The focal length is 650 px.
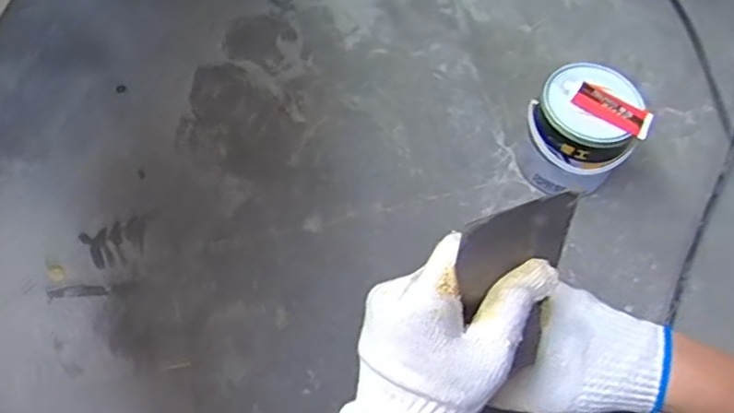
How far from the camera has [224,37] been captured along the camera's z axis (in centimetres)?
124.3

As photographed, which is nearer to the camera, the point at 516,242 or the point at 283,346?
the point at 516,242

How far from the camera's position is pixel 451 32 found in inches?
50.40

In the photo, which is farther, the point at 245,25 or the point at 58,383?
the point at 245,25

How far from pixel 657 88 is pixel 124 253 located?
96.7 cm

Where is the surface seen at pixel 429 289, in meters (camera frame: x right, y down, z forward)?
(0.034, 0.046, 0.357)

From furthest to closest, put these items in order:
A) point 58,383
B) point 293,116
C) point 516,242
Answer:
1. point 293,116
2. point 58,383
3. point 516,242

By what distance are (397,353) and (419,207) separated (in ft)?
2.40

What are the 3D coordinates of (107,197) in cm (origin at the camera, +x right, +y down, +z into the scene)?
(-42.6, -1.4, 106.1)

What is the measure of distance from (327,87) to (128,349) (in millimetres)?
567

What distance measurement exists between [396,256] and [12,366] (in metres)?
0.58

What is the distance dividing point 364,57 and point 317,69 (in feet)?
0.30

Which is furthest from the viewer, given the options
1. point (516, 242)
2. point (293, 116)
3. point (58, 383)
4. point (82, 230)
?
point (293, 116)

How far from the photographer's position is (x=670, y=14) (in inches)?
51.86

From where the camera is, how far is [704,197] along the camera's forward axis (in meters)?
1.10

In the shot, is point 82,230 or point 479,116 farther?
point 479,116

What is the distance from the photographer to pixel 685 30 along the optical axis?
1.31m

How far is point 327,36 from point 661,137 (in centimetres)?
64.1

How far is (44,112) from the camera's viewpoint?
1.14 m

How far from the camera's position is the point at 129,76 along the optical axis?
3.893 ft

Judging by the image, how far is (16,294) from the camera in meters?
0.97

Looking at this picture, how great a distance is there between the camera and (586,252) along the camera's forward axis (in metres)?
1.03

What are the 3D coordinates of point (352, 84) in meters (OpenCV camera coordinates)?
(-0.026, -0.225, 1.190)
